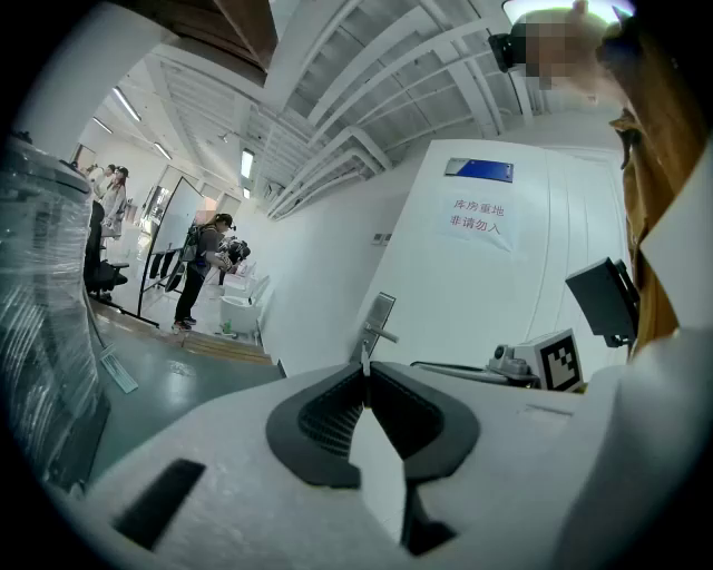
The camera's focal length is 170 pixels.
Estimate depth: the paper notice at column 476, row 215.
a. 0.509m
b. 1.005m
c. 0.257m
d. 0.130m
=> a
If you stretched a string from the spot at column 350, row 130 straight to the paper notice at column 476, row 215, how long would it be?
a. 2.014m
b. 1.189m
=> b
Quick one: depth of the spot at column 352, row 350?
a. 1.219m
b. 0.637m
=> b
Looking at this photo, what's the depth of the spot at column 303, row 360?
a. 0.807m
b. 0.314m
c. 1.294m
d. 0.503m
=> c
